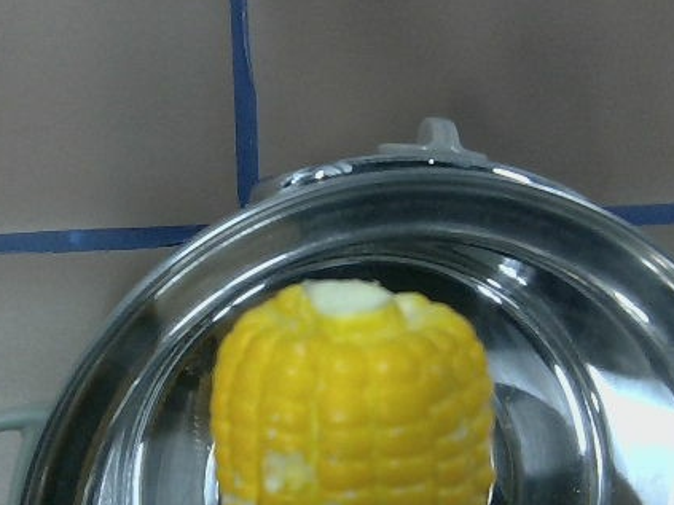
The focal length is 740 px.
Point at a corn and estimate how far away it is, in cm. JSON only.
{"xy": [351, 397], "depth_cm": 10.8}
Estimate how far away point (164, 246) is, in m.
0.336
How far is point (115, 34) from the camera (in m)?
0.328
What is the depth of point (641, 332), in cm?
23.4
